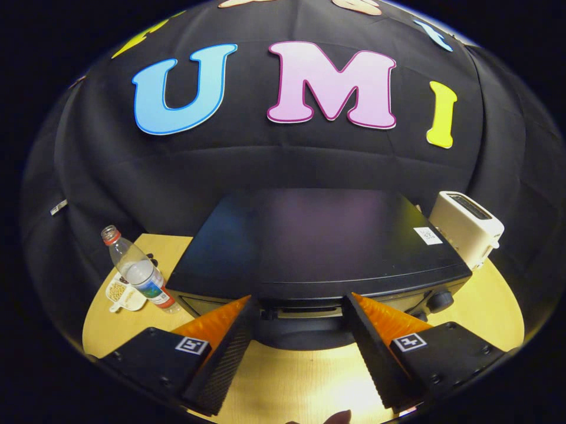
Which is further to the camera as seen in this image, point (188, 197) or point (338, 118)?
point (188, 197)

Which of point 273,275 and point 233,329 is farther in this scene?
point 273,275

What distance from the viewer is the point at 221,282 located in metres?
0.15

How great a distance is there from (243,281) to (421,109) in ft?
2.18

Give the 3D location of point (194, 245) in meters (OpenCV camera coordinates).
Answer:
(-0.103, 0.044, 0.201)

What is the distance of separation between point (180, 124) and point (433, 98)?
0.77 metres

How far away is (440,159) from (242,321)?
0.73 meters

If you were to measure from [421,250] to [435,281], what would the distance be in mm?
51

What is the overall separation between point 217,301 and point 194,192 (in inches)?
17.66

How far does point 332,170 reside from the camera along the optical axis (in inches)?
19.37

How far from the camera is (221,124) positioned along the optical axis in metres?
0.41

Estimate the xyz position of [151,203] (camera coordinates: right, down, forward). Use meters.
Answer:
(-0.443, -0.034, 0.523)

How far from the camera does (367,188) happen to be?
52.1 cm

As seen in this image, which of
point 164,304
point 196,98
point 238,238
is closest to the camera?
point 238,238

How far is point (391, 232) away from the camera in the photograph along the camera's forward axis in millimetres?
202

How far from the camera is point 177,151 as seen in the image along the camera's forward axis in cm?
44.2

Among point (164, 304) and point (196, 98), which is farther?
point (196, 98)

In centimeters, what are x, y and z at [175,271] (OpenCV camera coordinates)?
(-11.2, 6.9, 16.3)

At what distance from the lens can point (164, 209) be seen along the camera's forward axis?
1.764 feet

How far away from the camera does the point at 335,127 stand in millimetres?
427

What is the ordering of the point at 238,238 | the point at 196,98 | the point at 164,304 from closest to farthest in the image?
the point at 238,238 → the point at 164,304 → the point at 196,98

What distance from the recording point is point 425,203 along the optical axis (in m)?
0.56

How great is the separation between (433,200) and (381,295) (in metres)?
0.66
